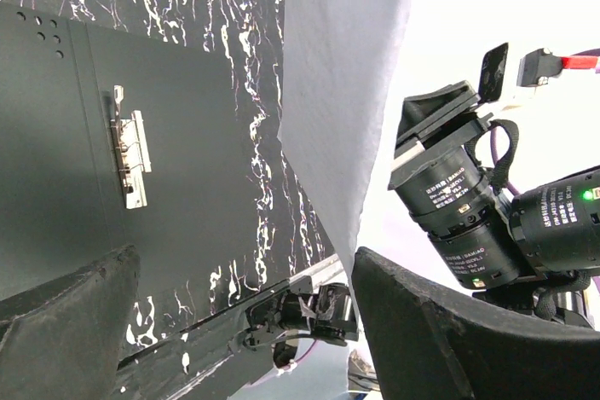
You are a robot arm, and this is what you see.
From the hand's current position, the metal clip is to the left.
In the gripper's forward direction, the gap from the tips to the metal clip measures 241 millimetres.
